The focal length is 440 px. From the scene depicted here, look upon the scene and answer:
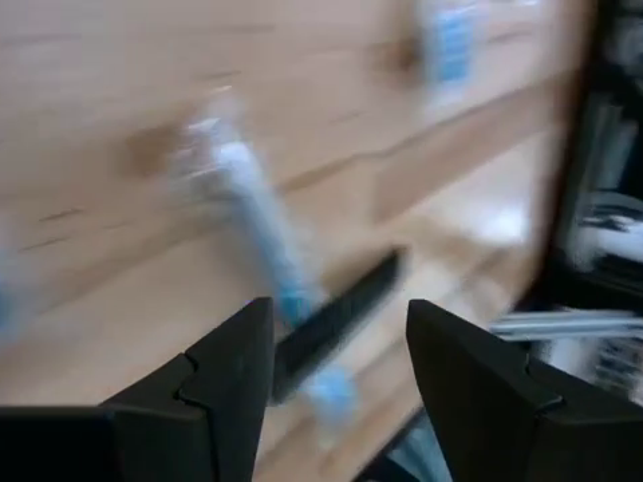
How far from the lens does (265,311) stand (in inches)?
3.66

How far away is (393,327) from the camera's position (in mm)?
279

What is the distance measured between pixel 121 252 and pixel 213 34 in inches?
2.81

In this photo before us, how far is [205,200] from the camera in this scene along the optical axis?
0.473 ft

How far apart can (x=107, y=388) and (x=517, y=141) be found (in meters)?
0.326

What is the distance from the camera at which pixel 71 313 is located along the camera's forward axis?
12.1cm

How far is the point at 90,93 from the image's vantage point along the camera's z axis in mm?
108

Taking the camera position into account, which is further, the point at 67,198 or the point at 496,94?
the point at 496,94

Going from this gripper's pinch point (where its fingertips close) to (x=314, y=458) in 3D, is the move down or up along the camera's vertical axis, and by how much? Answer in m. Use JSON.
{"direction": "down", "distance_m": 0.108}

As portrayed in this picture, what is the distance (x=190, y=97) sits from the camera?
0.130m

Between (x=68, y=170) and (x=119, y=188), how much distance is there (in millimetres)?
14

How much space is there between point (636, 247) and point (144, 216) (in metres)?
0.503

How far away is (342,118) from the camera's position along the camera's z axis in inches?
7.22

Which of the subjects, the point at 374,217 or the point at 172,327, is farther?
the point at 374,217

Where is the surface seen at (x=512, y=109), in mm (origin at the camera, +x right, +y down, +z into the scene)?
(135, -94, 315)

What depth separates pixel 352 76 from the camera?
18.1 centimetres

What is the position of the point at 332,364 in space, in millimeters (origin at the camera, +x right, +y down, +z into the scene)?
(6, 67, 234)

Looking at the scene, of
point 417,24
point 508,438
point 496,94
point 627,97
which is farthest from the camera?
point 627,97

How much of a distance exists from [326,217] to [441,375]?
0.119 m

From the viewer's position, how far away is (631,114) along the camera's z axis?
15.68 inches

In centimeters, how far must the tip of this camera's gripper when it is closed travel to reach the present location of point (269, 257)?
6.1

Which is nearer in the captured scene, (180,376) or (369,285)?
(180,376)

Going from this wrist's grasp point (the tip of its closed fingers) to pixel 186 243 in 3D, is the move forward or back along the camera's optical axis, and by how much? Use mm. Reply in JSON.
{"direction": "forward", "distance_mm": 34}

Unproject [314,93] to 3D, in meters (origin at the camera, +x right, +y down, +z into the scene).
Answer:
(-0.003, -0.057, 0.167)

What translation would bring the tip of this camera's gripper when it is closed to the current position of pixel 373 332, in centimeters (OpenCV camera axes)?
(2.6, 3.5, 15.1)

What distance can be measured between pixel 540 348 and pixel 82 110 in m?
0.570

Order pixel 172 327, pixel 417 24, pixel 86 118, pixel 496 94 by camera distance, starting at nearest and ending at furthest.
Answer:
pixel 86 118 < pixel 172 327 < pixel 417 24 < pixel 496 94
